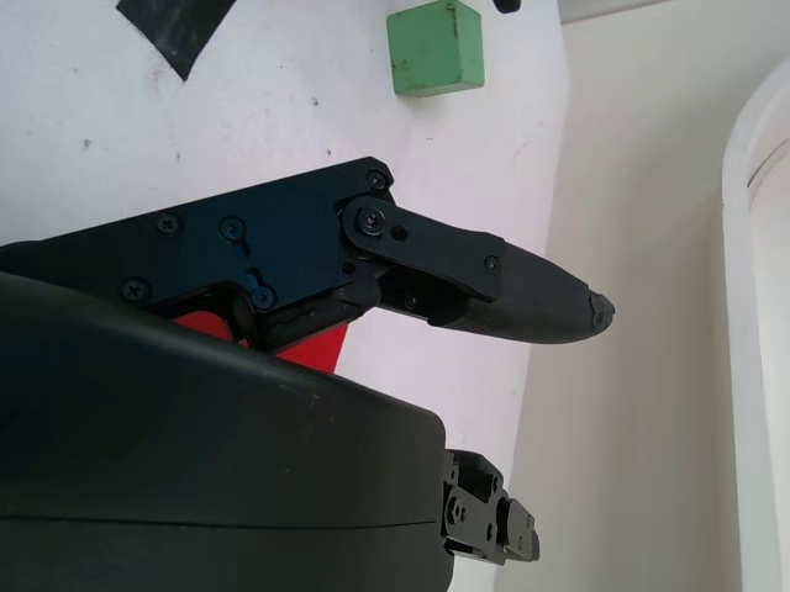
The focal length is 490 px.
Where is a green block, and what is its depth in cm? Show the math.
Pixel: (432, 47)
Edges: (390, 53), (481, 43)
Size in the image = sqrt((481 - 390)^2 + (53 - 43)^2) = 92 px
Real size ≈ 6.1 cm
Distance from the camera = focal length * real size / size in the image = 490 * 6.1 / 92 = 32.5 cm
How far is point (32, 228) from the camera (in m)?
0.139
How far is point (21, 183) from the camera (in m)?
0.136
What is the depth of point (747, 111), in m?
0.905
